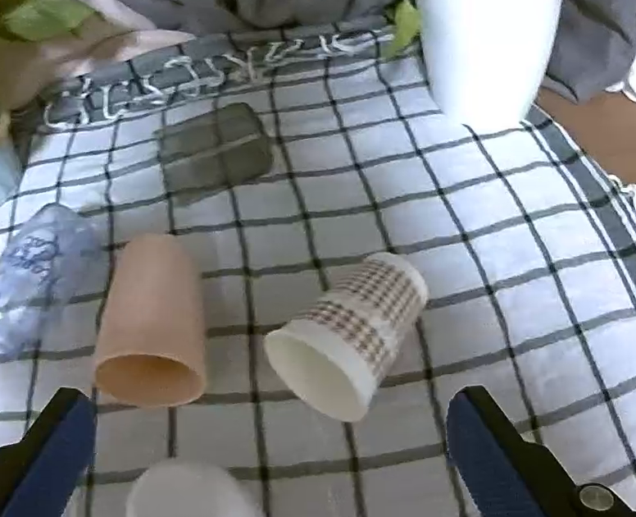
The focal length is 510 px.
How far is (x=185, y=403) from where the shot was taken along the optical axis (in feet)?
1.05

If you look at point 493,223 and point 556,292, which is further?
point 493,223

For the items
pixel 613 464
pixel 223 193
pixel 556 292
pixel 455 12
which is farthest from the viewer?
pixel 223 193

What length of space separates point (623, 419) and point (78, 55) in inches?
25.77

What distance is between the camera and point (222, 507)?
0.22m

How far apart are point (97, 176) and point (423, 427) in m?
0.39

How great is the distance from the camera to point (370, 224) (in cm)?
40.6

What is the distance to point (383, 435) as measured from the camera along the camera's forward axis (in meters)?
0.30

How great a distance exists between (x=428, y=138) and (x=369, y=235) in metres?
0.13

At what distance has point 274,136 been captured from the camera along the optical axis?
1.601ft

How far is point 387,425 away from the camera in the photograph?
0.990ft

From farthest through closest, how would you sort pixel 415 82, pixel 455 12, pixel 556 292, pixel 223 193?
1. pixel 415 82
2. pixel 223 193
3. pixel 455 12
4. pixel 556 292

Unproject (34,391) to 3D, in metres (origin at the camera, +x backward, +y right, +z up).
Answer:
(-0.334, -0.216, -0.103)

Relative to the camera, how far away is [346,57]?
55.4cm

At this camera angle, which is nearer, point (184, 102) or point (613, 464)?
point (613, 464)

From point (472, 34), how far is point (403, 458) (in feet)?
1.09

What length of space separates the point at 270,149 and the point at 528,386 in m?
0.29

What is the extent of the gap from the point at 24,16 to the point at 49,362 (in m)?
0.34

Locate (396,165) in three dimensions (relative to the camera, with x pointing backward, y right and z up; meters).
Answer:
(-0.447, 0.071, 0.083)

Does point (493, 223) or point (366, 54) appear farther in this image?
point (366, 54)

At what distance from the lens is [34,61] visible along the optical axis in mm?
496

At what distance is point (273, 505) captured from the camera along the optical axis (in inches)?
10.87

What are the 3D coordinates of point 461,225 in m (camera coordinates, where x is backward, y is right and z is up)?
(-0.395, 0.116, 0.026)
